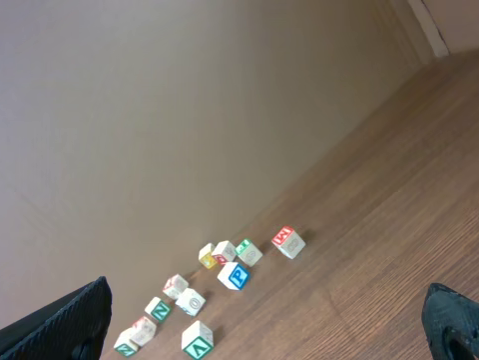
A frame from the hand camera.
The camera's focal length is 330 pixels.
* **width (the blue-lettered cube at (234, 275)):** 0.042 meters
